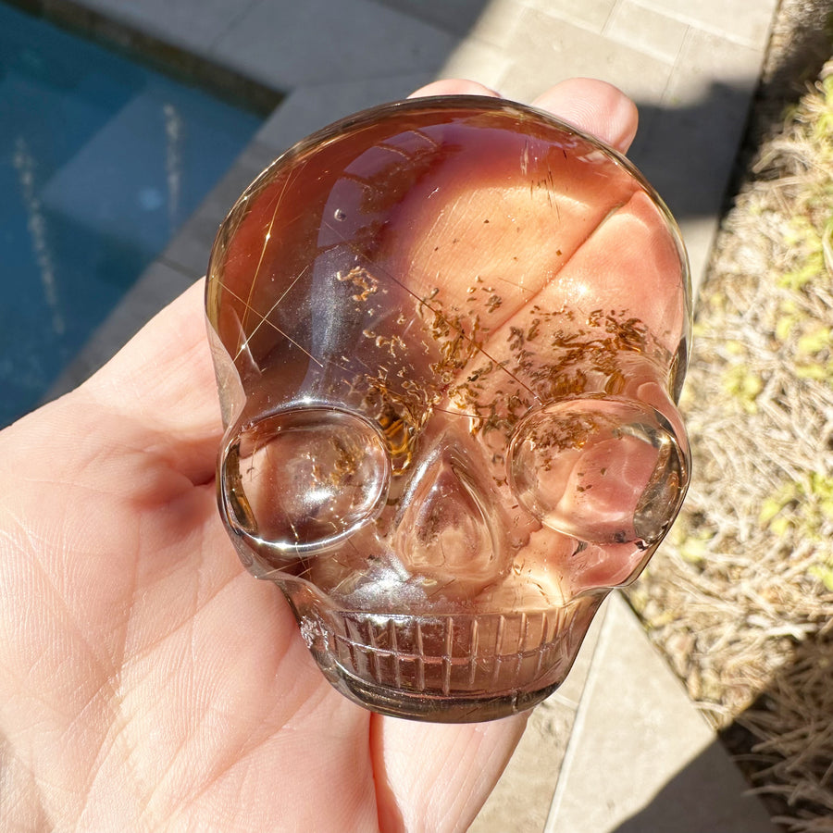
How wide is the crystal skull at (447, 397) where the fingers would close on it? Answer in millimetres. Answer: 53mm
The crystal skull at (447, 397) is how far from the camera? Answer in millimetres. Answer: 164mm
